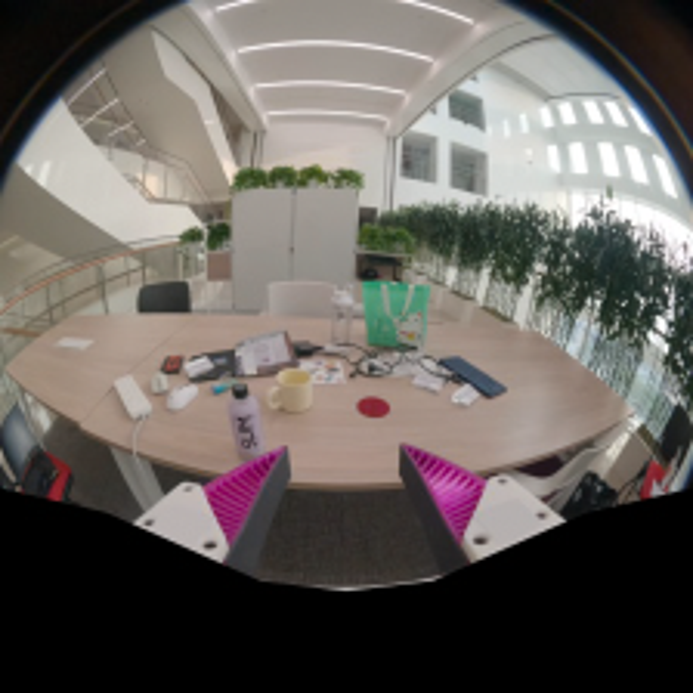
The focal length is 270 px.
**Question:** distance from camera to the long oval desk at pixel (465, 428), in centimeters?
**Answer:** It's 65.3 cm away.

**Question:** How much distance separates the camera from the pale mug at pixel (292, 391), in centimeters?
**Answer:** Approximately 65.8 cm.

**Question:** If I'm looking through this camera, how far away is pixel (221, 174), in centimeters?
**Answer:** Its depth is about 494.2 cm.

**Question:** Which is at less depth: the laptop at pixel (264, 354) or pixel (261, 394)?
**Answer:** That's pixel (261, 394).

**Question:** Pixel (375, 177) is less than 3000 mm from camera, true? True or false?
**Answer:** False

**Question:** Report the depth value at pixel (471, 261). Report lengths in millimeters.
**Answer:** It's about 3638 mm away.

